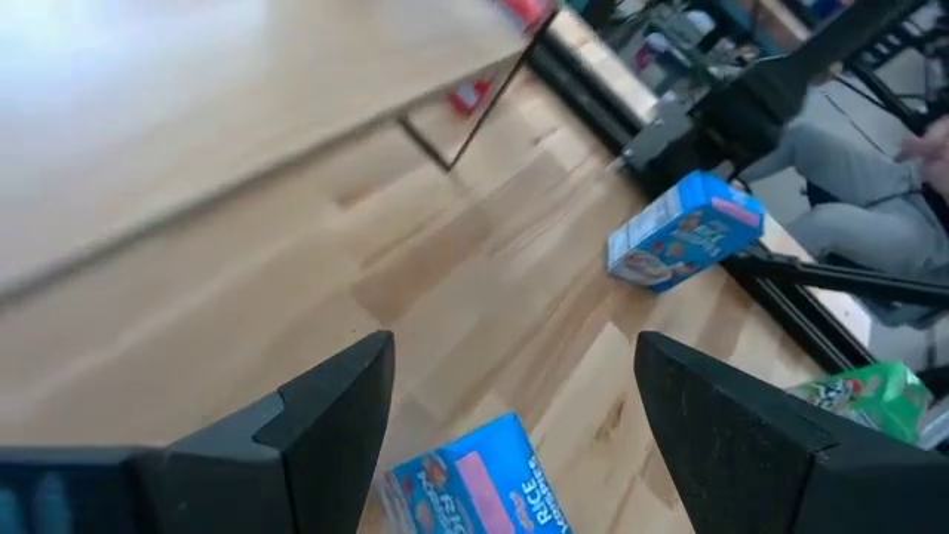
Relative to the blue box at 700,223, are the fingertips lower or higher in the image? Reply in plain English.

The fingertips are lower in the image.

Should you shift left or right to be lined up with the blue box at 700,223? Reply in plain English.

Hmm, right.

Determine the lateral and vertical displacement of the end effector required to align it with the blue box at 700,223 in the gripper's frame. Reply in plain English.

Move 7.2 inches to the right and 1.9 inches down.

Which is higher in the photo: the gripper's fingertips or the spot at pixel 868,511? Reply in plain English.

In the photo, the gripper's fingertips appear higher than the spot at pixel 868,511.

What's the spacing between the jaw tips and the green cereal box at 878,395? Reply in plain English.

approx 17.3 inches

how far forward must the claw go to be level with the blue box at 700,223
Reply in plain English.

I'd say 12.2 inches.

